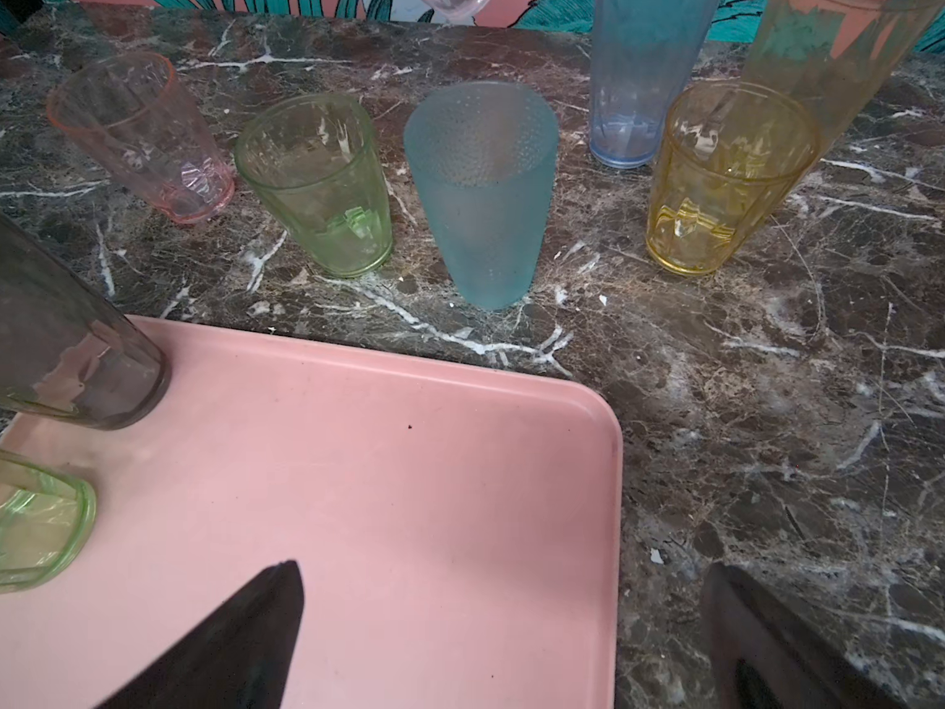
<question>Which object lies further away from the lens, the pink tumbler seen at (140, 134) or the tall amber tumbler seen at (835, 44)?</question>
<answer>The pink tumbler.</answer>
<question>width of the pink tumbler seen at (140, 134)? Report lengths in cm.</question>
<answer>About 8.0 centimeters.</answer>
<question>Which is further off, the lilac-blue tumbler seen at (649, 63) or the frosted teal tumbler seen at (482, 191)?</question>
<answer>The lilac-blue tumbler.</answer>
